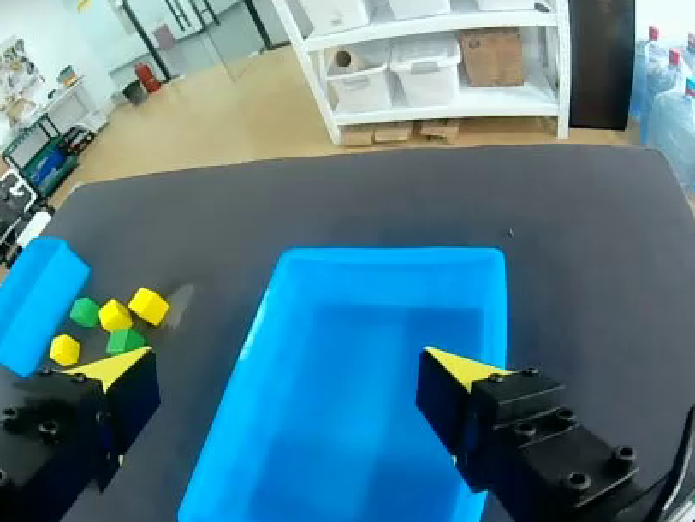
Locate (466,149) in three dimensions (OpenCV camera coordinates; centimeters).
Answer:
(14.6, -13.0, 40.5)

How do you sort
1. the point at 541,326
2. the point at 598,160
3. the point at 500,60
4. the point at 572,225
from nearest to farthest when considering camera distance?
the point at 541,326
the point at 572,225
the point at 598,160
the point at 500,60

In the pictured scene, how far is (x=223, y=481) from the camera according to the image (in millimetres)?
212

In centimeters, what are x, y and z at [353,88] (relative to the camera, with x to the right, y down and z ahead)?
(4.1, -74.7, 144.9)

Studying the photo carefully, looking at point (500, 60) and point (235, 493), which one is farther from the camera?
point (500, 60)

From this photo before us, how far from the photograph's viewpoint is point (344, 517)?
0.214m

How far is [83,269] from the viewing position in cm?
46.0

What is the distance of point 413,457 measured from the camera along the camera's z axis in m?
0.231

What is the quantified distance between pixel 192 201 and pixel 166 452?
37.3cm

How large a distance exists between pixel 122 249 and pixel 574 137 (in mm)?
1649

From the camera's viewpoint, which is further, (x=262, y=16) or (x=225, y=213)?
(x=262, y=16)

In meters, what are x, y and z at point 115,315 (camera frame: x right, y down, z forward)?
(-0.273, 0.072, 0.366)

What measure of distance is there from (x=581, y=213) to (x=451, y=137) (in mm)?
1309

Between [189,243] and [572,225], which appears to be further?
[189,243]

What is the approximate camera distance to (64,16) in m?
2.721

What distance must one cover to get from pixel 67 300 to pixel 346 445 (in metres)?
0.469

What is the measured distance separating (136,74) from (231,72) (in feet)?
4.673

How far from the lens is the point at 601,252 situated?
10.91 inches

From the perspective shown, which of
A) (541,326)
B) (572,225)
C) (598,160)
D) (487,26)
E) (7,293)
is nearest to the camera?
(541,326)

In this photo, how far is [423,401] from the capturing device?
0.382 feet

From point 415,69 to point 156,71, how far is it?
3562 millimetres

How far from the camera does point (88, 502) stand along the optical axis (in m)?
0.249

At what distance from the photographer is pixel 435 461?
22.5cm
